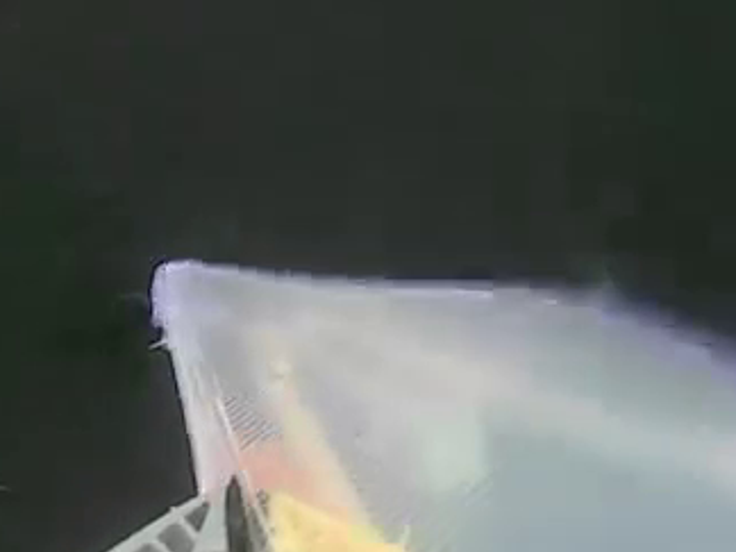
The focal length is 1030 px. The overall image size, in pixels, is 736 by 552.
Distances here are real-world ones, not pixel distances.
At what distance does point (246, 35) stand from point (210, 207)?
4.6cm

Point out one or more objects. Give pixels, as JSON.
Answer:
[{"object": "pouch", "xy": [566, 475]}]

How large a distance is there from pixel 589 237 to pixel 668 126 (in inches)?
1.52

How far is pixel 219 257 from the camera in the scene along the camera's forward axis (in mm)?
271

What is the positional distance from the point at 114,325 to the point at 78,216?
0.096ft

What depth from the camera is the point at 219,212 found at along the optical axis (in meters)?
0.272

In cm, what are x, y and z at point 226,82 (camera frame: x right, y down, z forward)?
(-3.7, -5.0, 27.3)

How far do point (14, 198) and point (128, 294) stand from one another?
0.037 metres

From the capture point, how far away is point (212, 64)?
0.893ft

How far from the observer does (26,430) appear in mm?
263

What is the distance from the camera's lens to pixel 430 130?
0.281 m

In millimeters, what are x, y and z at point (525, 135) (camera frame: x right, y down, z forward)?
(43, -38, 286)

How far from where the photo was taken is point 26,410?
0.262 m

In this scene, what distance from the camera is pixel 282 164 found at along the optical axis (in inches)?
10.80

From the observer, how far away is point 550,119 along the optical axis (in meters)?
0.288
